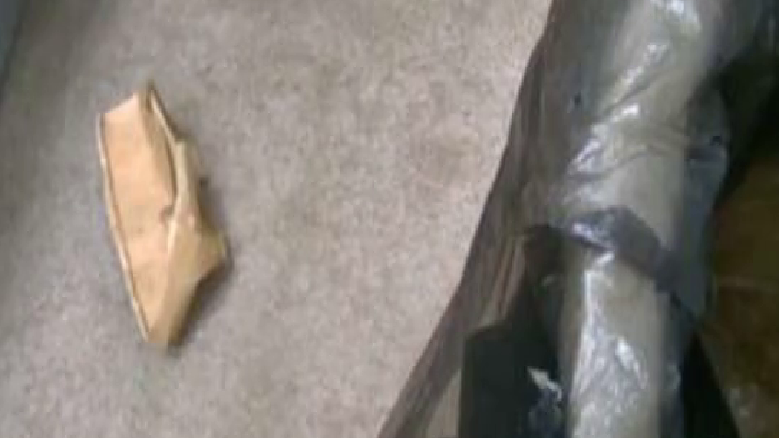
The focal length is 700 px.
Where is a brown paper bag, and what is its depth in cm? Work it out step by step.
Location: (158, 213)
Edge pixels: (130, 96), (190, 315)
Apparent size = √((190 - 130)² + (315 - 96)²) = 227 px
True size ≈ 18.6 cm
Distance from the camera = focal length · true size / apparent size = 700 · 18.6 / 227 = 57.4 cm
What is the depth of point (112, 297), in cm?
60.8
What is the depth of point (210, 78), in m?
0.720
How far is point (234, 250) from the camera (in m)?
0.622
